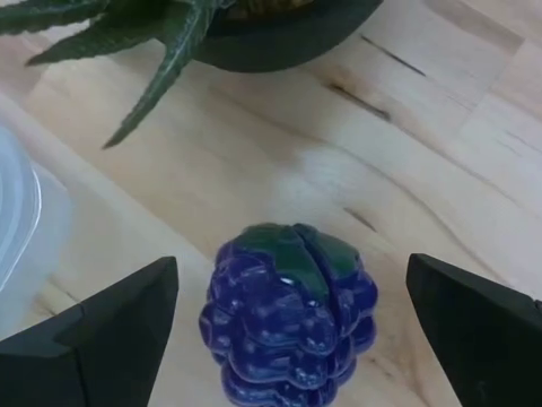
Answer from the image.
### So is the leafy plant @ (x=128, y=22) left of the fingers, or right of them? Reply in plain English.
Left.

### in the cam frame, jaws up or down toward the leafy plant @ (x=128, y=22)
Reply in plain English.
I'd say up.

